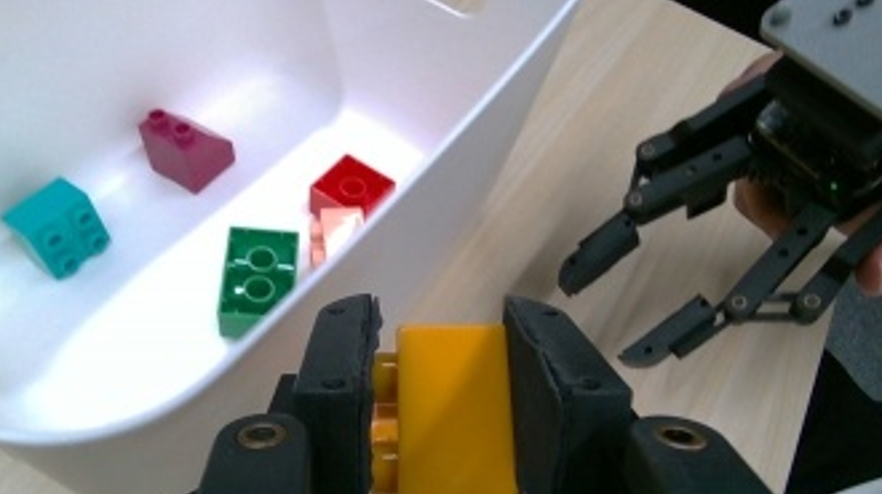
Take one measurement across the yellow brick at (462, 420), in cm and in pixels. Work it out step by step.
True span ≈ 1.6 cm
Edge pixels: (399, 420), (509, 420)
Span in pixels = 509 - 399 = 110 px
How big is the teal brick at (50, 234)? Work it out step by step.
True span ≈ 3.3 cm
Edge pixels: (27, 252), (91, 204)
Span in pixels = √((91 - 27)² + (252 - 204)²) = 80 px
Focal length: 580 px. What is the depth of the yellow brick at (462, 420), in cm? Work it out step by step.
Depth = focal length · true span / span in pixels = 580 · 1.6 / 110 = 8.4 cm
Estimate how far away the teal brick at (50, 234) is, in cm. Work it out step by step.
Depth = focal length · true span / span in pixels = 580 · 3.3 / 80 = 23.9 cm
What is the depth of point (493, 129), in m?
0.182
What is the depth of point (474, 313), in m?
0.296
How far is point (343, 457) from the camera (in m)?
0.074
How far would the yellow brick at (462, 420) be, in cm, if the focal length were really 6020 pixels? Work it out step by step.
Depth = focal length · true span / span in pixels = 6020 · 1.6 / 110 = 87.6 cm
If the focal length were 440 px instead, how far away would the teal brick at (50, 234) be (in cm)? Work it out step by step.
Depth = focal length · true span / span in pixels = 440 · 3.3 / 80 = 18.1 cm
